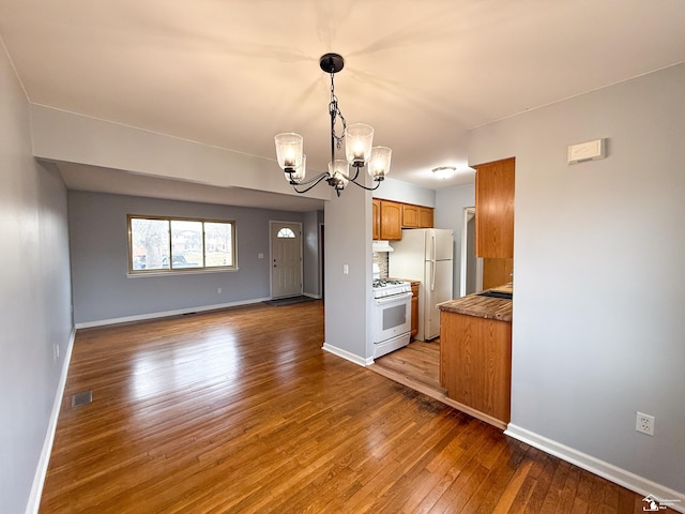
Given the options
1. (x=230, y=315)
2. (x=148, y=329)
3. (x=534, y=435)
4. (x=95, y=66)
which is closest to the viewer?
(x=95, y=66)

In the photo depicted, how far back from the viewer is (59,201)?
11.7ft

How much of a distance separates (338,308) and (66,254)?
4.08 meters

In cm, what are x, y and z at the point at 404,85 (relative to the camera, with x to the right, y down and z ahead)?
(38, -106, 178)

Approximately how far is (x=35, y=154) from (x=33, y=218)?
45 cm

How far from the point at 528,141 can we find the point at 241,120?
7.15 feet

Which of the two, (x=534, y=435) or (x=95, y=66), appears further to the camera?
(x=534, y=435)

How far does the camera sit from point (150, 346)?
4102 mm

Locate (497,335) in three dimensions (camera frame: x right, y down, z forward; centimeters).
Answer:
(127, 65, 238)

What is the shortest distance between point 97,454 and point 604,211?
373 cm

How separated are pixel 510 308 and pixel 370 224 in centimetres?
170

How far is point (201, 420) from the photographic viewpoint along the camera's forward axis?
94.8 inches

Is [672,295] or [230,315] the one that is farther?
[230,315]

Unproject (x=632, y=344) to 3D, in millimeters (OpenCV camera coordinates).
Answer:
(1744, 525, 1741)

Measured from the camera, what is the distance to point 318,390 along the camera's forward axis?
288 centimetres

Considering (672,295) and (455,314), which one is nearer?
(672,295)

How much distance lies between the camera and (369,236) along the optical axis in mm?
3459

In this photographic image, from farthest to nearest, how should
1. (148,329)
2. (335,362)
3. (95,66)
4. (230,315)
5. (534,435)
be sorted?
(230,315) → (148,329) → (335,362) → (534,435) → (95,66)

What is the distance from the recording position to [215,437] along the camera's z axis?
2.19m

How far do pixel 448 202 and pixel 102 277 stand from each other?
6183 millimetres

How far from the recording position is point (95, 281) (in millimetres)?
5062

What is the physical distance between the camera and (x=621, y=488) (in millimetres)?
1735

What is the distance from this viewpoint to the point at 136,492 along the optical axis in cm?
170
